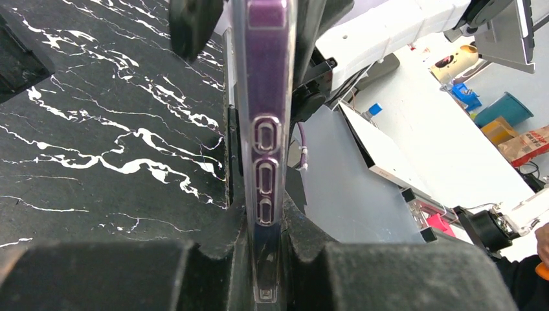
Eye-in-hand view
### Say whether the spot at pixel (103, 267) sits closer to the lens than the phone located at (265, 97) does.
yep

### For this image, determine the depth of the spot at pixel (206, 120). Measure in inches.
Roughly 15.0 in.

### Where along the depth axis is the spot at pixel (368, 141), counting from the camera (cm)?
Somewhere near 69.7 cm.

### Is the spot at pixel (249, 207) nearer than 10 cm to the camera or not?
yep

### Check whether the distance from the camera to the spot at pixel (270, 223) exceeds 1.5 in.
yep

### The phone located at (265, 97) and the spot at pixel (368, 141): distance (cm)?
roughly 68.7 cm

